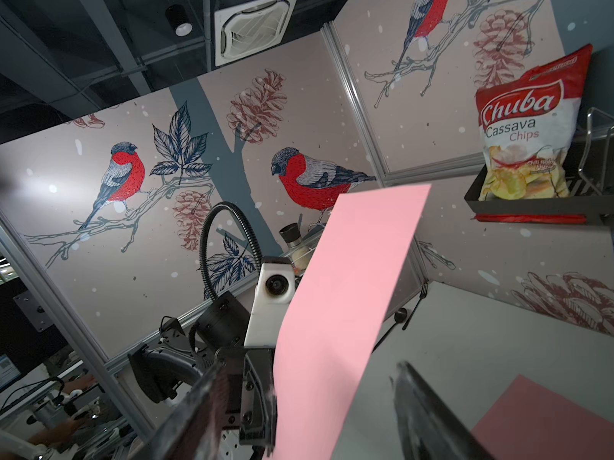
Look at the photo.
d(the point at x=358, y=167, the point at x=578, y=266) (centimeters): 63.0
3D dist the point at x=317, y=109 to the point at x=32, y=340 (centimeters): 105.2
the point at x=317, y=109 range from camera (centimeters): 87.6
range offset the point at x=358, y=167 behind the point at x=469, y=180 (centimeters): 22.9
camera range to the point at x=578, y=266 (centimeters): 59.0
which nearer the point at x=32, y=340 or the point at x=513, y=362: point at x=513, y=362
